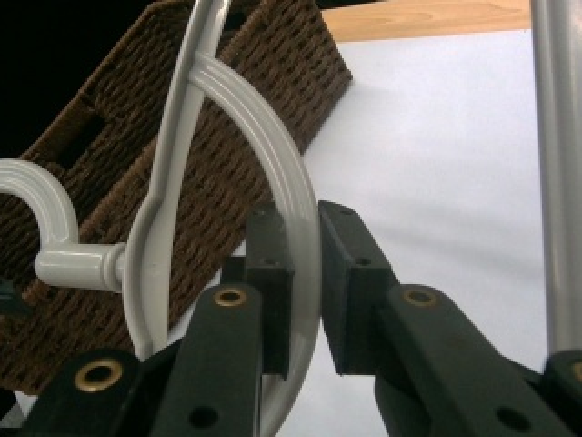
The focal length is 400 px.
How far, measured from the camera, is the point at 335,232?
0.288ft

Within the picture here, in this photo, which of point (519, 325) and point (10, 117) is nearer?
point (519, 325)

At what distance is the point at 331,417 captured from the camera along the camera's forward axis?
9.12 inches

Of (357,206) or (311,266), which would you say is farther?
(357,206)

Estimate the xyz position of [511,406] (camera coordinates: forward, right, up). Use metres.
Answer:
(0.049, 0.026, -0.023)

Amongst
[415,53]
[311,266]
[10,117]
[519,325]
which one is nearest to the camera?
[311,266]

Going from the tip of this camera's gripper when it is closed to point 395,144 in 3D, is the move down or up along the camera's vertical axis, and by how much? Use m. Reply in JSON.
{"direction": "up", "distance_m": 0.066}

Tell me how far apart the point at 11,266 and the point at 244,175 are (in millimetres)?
303

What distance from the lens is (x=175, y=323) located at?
0.319 m

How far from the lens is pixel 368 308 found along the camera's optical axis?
76 millimetres

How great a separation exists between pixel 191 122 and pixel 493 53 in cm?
32.0

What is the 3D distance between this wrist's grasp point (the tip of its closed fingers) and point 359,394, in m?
0.158

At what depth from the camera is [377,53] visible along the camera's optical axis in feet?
1.310

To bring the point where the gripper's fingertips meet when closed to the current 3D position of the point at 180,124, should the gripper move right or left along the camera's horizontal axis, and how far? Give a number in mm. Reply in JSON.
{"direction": "left", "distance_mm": 27}

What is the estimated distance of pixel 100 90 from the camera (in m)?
0.447

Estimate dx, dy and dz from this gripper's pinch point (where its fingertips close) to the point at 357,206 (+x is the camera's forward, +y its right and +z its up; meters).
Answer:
(0.194, 0.050, 0.015)

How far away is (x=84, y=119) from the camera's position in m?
0.443

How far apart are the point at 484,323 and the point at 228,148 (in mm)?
208

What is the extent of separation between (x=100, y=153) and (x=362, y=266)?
472 mm

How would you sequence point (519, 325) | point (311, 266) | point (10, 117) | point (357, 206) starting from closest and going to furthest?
point (311, 266) < point (519, 325) < point (357, 206) < point (10, 117)

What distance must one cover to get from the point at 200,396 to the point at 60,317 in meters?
0.249

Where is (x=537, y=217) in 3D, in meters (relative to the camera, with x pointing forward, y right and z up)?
(0.243, 0.144, 0.001)

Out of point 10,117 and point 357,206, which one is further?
point 10,117

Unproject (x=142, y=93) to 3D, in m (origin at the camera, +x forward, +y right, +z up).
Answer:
(0.479, -0.185, 0.156)

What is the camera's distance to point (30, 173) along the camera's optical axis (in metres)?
0.093

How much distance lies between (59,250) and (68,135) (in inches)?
16.42

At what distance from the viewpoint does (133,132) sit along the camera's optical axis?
0.484 metres
